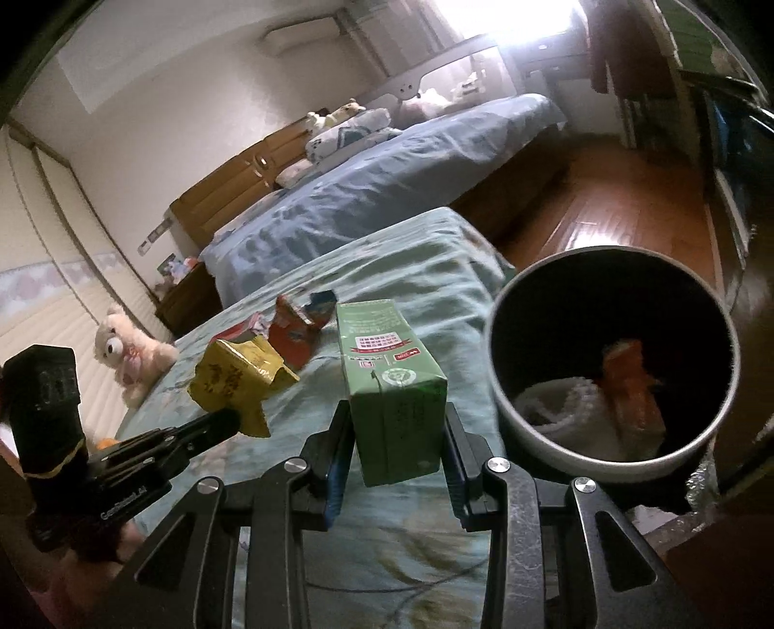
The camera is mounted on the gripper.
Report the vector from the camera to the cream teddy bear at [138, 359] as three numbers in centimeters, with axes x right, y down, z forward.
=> (-53.9, 5.6, 46.1)
